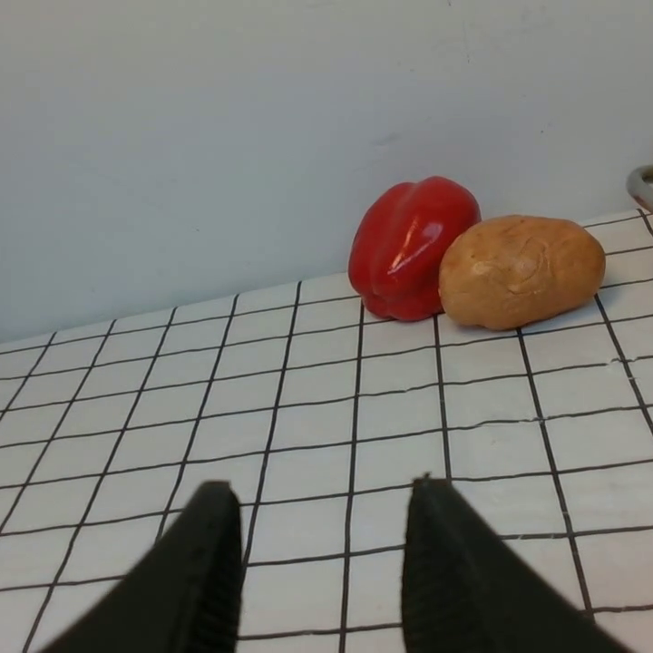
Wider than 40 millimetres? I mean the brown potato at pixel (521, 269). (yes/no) Yes.
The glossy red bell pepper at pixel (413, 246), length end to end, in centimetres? 9.2 centimetres.
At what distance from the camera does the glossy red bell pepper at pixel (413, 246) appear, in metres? 0.481 metres.
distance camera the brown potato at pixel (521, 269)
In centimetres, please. 44.2 centimetres.
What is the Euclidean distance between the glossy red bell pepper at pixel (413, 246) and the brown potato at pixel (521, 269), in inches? 2.7 inches.
